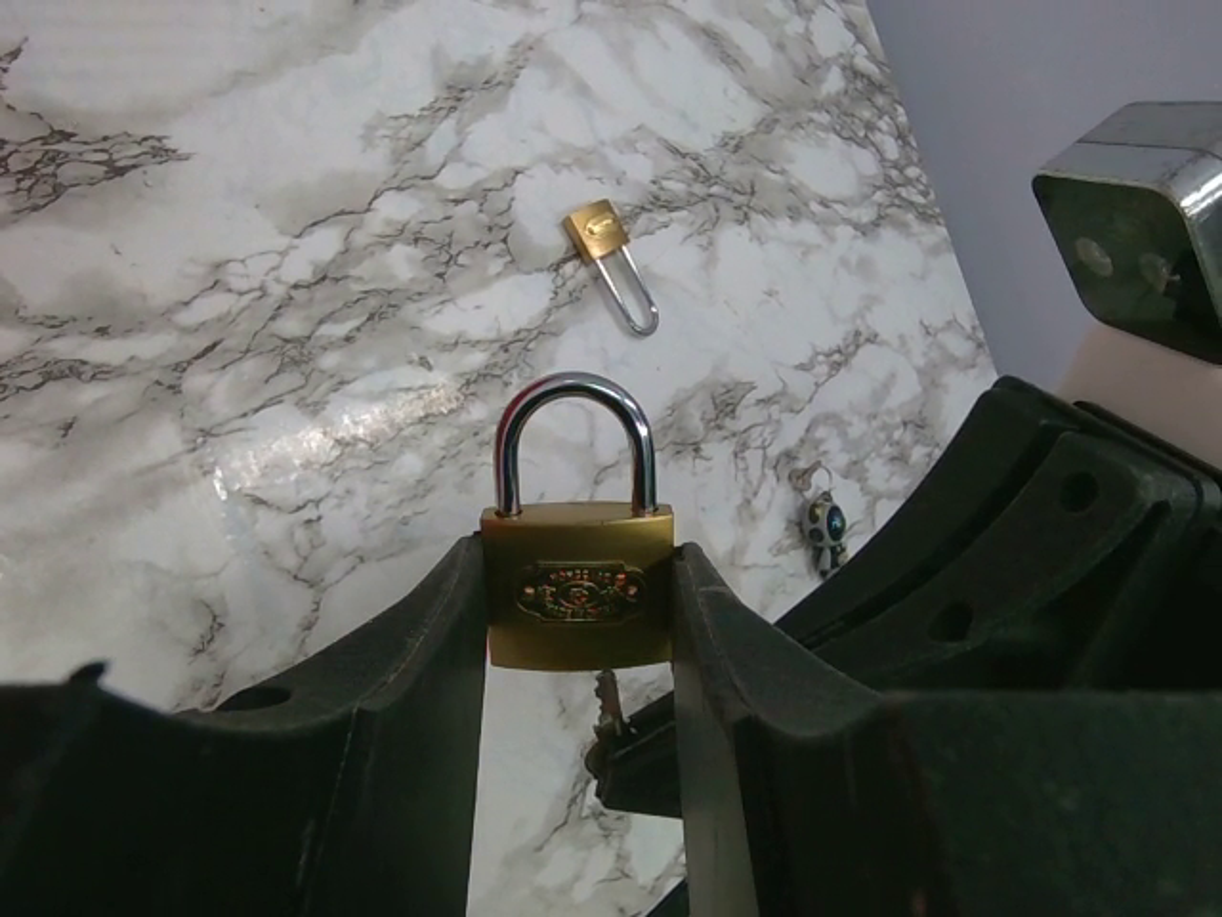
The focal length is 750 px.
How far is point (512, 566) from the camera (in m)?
0.14
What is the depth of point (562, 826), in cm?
32.9
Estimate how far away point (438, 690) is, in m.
0.09
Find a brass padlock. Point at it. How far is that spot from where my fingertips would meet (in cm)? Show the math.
Where the fingertips would meet: pixel (584, 562), depth: about 14.9 cm
Brass padlock: pixel (579, 572), depth: about 14.0 cm
Forward = object depth - fingertip depth = 14.0 - 14.9 = -0.9 cm
Right of the fingertips: about 0.0 cm
Down from the fingertips: about 0.1 cm
Distance = sqrt(forward^2 + right^2 + down^2) = sqrt((-0.9)^2 + 0.0^2 + 0.1^2) = 0.9 cm
